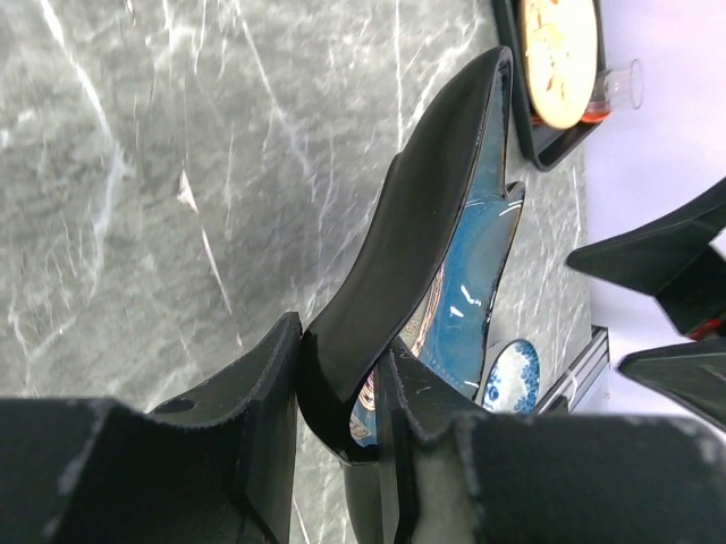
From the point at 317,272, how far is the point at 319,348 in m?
0.225

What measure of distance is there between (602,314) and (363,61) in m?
0.677

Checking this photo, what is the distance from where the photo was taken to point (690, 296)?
11.15 inches

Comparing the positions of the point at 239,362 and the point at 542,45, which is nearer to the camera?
the point at 239,362

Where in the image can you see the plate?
(425, 238)

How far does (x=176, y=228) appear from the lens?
0.897 ft

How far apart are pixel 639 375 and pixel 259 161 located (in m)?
0.261

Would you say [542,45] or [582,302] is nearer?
[542,45]

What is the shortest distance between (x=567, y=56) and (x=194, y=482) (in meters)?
0.666

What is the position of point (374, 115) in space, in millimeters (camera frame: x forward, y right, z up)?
(374, 11, 135)

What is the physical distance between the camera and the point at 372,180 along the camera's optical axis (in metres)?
0.380

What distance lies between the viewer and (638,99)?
59.9 centimetres

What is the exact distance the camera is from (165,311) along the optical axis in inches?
10.81

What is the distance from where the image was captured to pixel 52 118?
0.225 metres

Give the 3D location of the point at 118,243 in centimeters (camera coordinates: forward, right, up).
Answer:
(25.3, -13.9, 1.8)

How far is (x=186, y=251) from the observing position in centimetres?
27.9

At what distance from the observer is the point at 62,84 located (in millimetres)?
227

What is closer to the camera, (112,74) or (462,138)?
(462,138)
